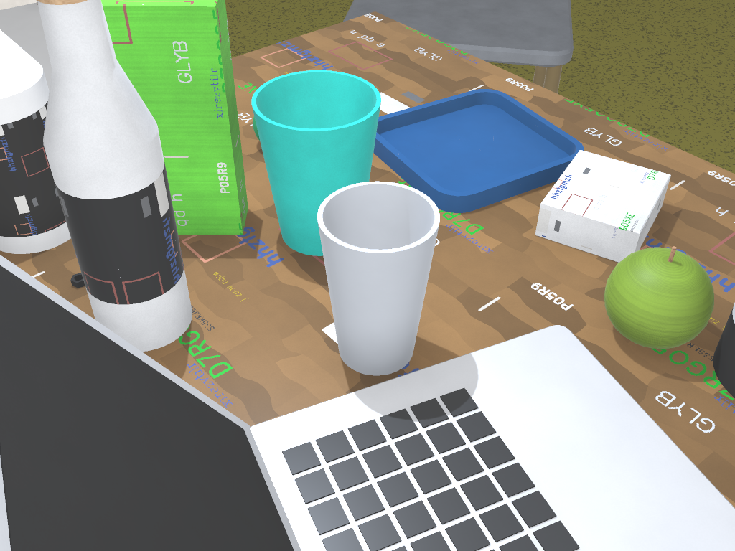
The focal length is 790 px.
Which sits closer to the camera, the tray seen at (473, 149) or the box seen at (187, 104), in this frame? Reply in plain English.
It's the box.
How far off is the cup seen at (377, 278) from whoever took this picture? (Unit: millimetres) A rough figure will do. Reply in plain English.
I'd estimate 416 millimetres.
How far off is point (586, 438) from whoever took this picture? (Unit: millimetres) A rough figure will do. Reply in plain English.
Depth: 426 millimetres.
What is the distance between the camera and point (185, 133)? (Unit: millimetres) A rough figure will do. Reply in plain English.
Maybe 528 millimetres.
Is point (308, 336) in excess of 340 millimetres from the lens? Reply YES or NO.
YES
